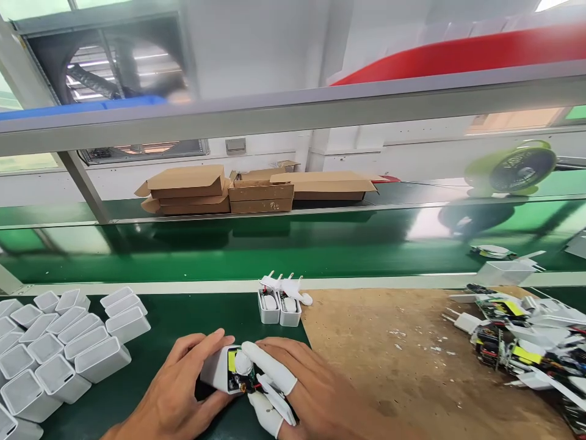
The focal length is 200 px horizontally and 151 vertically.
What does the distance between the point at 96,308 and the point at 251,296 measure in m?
0.344

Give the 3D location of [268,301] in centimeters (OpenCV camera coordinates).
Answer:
(-4.3, 19.0, 36.8)

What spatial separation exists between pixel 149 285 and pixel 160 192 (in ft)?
1.625

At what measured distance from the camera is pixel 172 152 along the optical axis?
1.878 metres

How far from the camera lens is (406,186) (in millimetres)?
1313

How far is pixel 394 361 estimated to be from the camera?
0.365 meters

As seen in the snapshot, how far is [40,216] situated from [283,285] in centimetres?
246.2

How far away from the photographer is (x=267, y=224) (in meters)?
0.939

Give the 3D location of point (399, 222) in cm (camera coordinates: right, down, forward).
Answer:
(104.0, 3.0, 265.8)

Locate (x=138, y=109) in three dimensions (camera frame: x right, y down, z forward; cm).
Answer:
(-20.1, -20.1, 22.1)

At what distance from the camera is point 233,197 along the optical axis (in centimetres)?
77.8

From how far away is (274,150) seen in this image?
2.008 metres

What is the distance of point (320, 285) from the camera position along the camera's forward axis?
484mm

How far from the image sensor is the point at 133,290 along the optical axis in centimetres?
32.6

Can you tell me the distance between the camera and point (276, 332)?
39.1 cm
